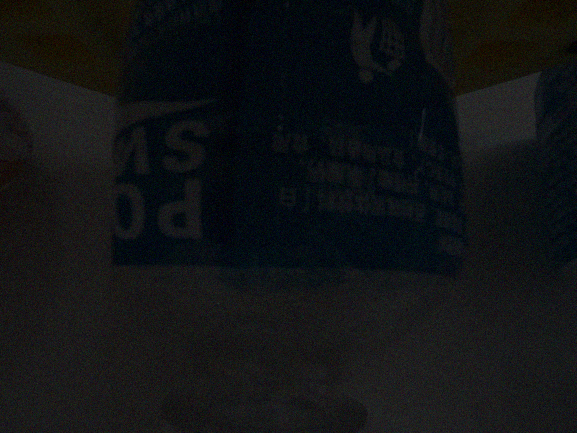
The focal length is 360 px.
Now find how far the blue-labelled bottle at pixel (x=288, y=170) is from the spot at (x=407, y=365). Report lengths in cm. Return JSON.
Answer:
{"estimate_cm": 6.3}
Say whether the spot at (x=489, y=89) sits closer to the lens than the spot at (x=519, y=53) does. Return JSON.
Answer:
{"estimate": false}
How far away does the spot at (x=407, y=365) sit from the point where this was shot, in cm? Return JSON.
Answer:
{"estimate_cm": 8.6}
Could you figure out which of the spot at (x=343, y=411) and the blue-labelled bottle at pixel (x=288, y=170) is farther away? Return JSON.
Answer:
{"estimate": "spot at (x=343, y=411)"}
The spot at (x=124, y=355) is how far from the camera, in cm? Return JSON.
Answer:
{"estimate_cm": 9.4}
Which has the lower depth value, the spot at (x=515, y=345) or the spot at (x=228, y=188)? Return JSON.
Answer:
{"estimate": "spot at (x=228, y=188)"}
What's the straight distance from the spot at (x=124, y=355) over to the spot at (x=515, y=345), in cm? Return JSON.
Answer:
{"estimate_cm": 9.9}
